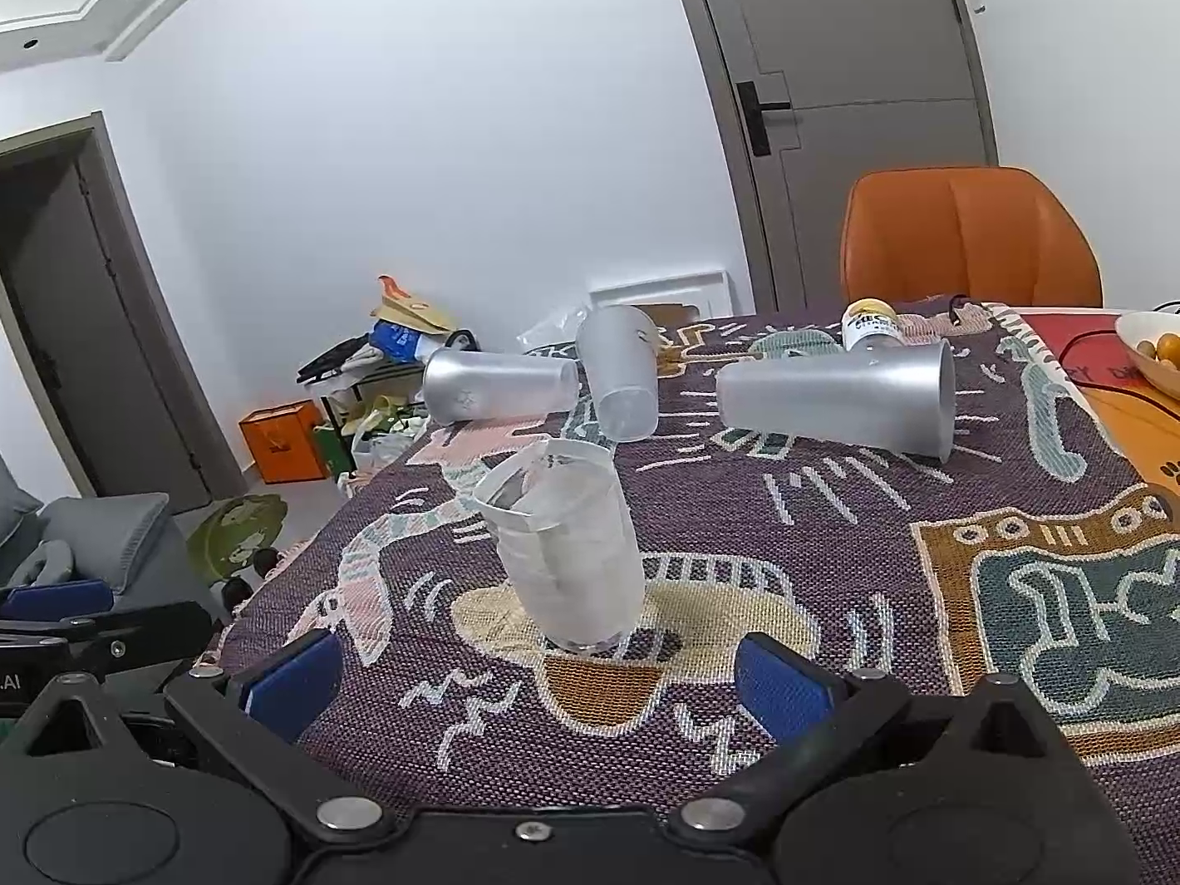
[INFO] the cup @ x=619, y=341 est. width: 6 cm
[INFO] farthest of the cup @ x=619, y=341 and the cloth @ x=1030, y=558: the cup
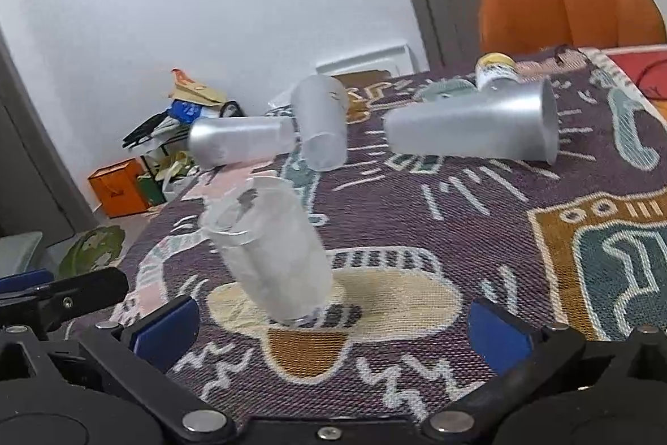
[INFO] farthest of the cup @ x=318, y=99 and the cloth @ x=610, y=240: the cup
